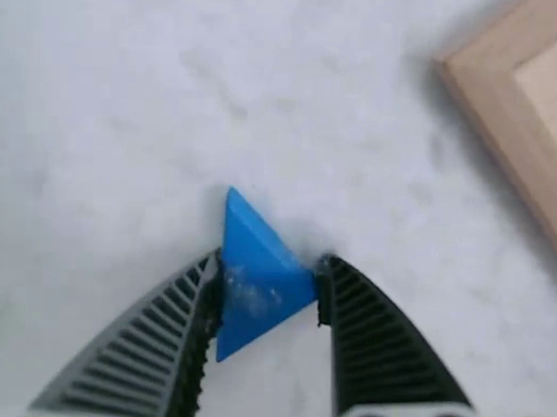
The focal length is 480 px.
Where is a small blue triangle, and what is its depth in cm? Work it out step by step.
Location: (243, 247)
Endpoints: (223, 274), (314, 278)
Size in pixels = sqrt((314 - 223)**2 + (278 - 274)**2) = 91 px
Actual size ~ 2.1 cm
Depth = focal length * actual size / size in pixels = 480 * 2.1 / 91 = 11.1 cm
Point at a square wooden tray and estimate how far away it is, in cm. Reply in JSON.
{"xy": [520, 99], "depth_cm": 10.2}
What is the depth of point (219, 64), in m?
0.104
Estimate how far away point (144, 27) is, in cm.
10.2
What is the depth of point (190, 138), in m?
0.110
